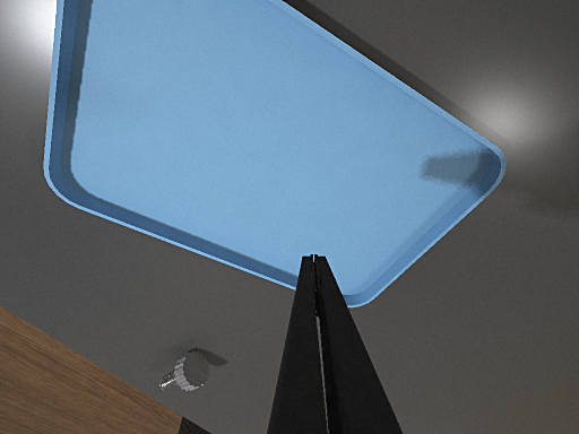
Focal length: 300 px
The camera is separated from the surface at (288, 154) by 8.0 in.
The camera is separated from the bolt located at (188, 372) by 12.8 in.
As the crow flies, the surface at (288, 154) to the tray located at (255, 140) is 1.0 in.
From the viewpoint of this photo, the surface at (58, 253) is 10.3 in away.
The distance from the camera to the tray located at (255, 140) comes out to 7.8 in.
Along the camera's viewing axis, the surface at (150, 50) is 6.6 in out.
